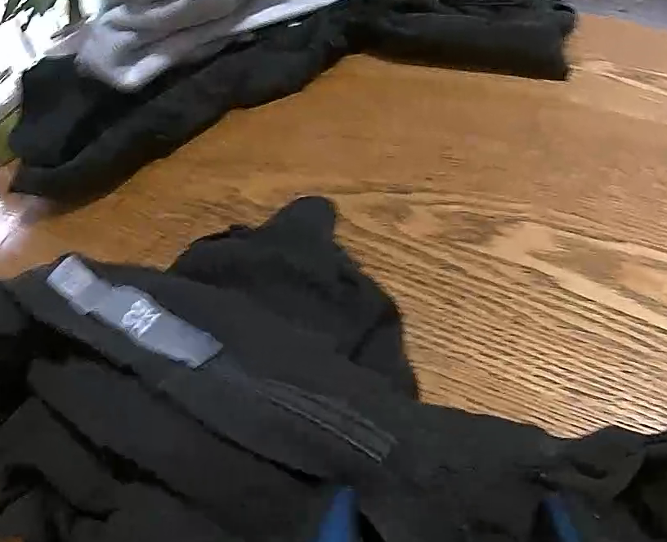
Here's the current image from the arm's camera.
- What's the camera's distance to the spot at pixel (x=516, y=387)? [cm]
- 19.2 cm or so.
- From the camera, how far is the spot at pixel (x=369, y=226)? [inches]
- It's 11.0 in away.
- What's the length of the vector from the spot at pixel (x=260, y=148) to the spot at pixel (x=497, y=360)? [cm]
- ~24.8 cm
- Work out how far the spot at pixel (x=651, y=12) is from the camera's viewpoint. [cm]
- About 142.8 cm.
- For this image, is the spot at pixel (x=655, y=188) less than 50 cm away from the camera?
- Yes.
